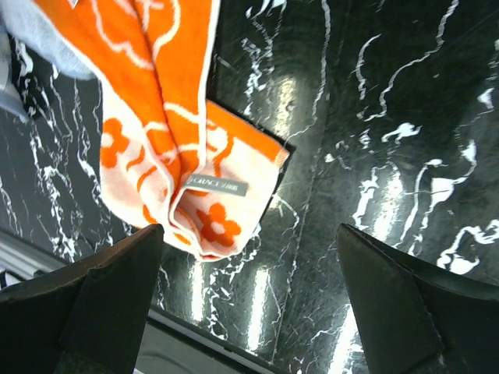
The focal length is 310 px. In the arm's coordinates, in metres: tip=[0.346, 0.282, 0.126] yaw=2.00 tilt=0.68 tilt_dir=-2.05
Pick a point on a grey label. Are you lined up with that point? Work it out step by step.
Grey label: at (199, 182)
Going straight down, the gripper lands at: (313, 170)
Gap right in the picture ~ -0.090 m
Gap up in the picture ~ -0.014 m
Picture right, in the arm's axes = (cos(yaw), sin(yaw)) = (cos(2.00), sin(2.00)) = (-0.416, 0.909)
Picture up, in the arm's axes = (-sin(yaw), cos(yaw)) = (-0.909, -0.416)
Move = gap right * picture right + gap up * picture up = -0.090 * (-0.416, 0.909) + (-0.014) * (-0.909, -0.416) = (0.050, -0.076) m
Goal = tip + move = (0.346, 0.282) + (0.050, -0.076) = (0.396, 0.206) m
Length of the move = sqrt(0.050**2 + (-0.076)**2) = 0.091 m
Lined up (within 0.02 m)? 0.091 >= 0.02, so no
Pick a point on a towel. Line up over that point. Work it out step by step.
Towel: at (185, 167)
Going straight down, the gripper lands at: (313, 170)
Gap right in the picture ~ -0.114 m
Gap up in the picture ~ -0.006 m
Picture right, in the arm's axes = (cos(yaw), sin(yaw)) = (cos(2.00), sin(2.00)) = (-0.416, 0.909)
Picture up, in the arm's axes = (-sin(yaw), cos(yaw)) = (-0.909, -0.416)
Move = gap right * picture right + gap up * picture up = -0.114 * (-0.416, 0.909) + (-0.006) * (-0.909, -0.416) = (0.053, -0.101) m
Goal = tip + move = (0.346, 0.282) + (0.053, -0.101) = (0.399, 0.181) m
Length of the move = sqrt(0.053**2 + (-0.101)**2) = 0.114 m
Lined up already (within 0.02 m)? 0.114 >= 0.02, so no
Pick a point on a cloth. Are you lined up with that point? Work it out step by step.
Cloth: at (26, 23)
Going straight down, the gripper lands at: (313, 170)
Gap right in the picture ~ -0.307 m
Gap up in the picture ~ 0.126 m
Picture right, in the arm's axes = (cos(yaw), sin(yaw)) = (cos(2.00), sin(2.00)) = (-0.416, 0.909)
Picture up, in the arm's axes = (-sin(yaw), cos(yaw)) = (-0.909, -0.416)
Move = gap right * picture right + gap up * picture up = -0.307 * (-0.416, 0.909) + 0.126 * (-0.909, -0.416) = (0.013, -0.331) m
Goal = tip + move = (0.346, 0.282) + (0.013, -0.331) = (0.359, -0.049) m
Length of the move = sqrt(0.013**2 + (-0.331)**2) = 0.331 m
Lined up (within 0.02 m)? 0.331 >= 0.02, so no
